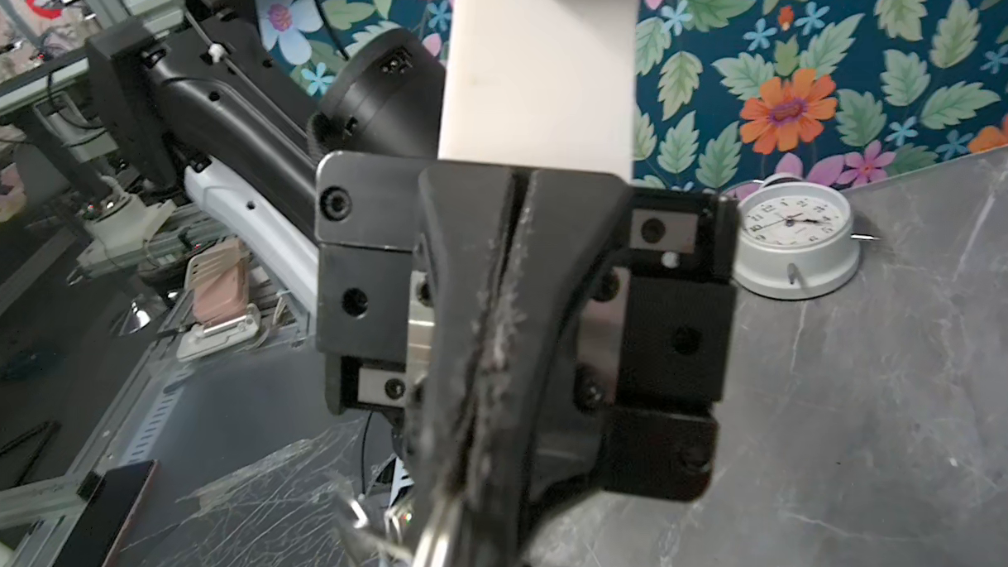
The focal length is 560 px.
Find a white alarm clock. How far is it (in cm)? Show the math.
Position in the image: (795, 240)
Opposite edges: (793, 298), (804, 181)
Span in the image = sqrt((804 - 793)^2 + (298 - 181)^2) = 118 px
Real span ≈ 11.9 cm
Distance from the camera = focal length * real span / span in the image = 560 * 11.9 / 118 = 56.5 cm
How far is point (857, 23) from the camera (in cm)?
58.5
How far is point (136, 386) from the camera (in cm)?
78.5
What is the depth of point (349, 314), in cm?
14.3
